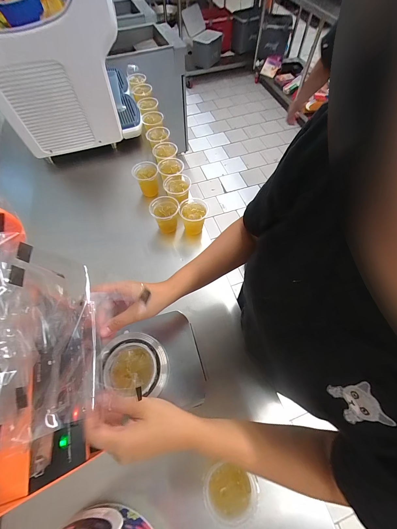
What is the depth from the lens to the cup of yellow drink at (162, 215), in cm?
73.3
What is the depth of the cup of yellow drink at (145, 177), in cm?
81.7
